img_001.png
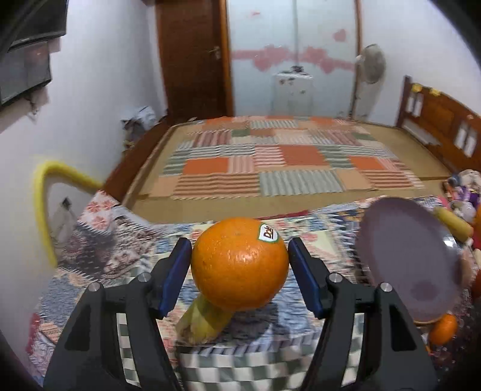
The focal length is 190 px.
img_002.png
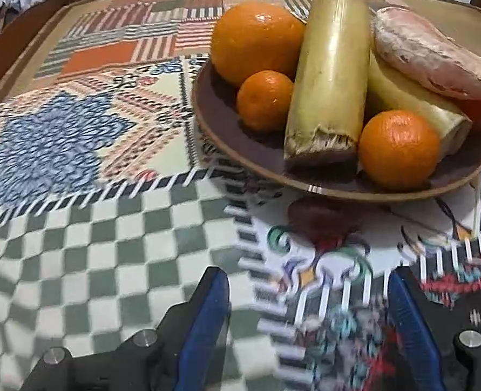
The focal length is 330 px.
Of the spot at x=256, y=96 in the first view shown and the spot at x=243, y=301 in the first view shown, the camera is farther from the spot at x=256, y=96 in the first view shown.
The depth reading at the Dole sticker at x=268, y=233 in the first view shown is 11.1 centimeters.
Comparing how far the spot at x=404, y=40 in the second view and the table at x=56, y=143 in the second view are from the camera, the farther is the table at x=56, y=143 in the second view.
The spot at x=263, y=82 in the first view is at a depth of 169.6 centimeters.
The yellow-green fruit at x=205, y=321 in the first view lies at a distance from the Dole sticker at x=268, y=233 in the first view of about 8.3 centimeters.
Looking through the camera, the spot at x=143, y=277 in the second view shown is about 14.1 centimeters away.
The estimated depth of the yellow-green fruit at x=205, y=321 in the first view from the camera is 11.3 centimeters.
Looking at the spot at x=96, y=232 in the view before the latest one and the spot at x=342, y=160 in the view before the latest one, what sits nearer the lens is the spot at x=96, y=232 in the view before the latest one.
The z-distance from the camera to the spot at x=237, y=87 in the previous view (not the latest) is 173.1 centimeters.
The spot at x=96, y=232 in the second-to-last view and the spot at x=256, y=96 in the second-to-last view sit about 191.5 centimeters from each other.
